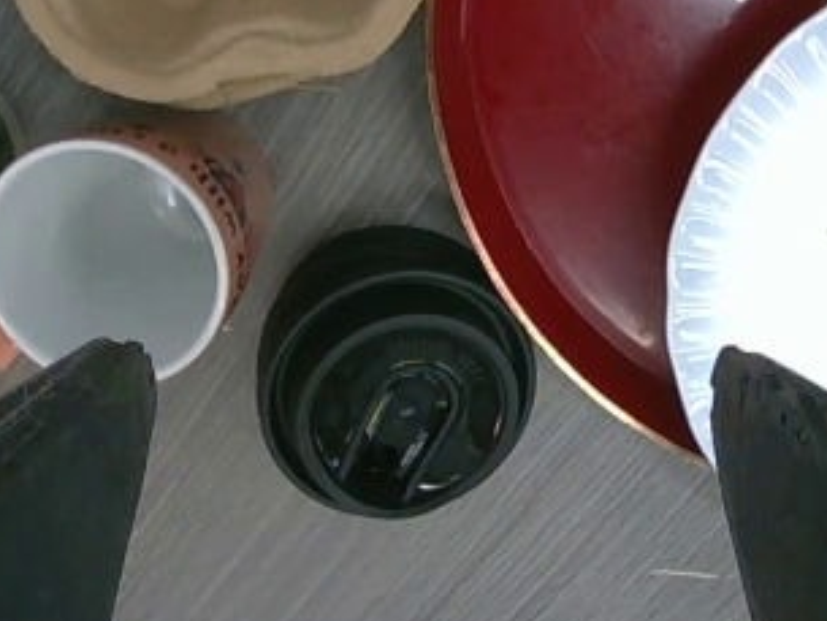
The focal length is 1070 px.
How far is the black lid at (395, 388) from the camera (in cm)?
33.9
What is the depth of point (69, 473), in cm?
11.6
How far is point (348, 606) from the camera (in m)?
0.41
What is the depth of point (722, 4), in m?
0.32
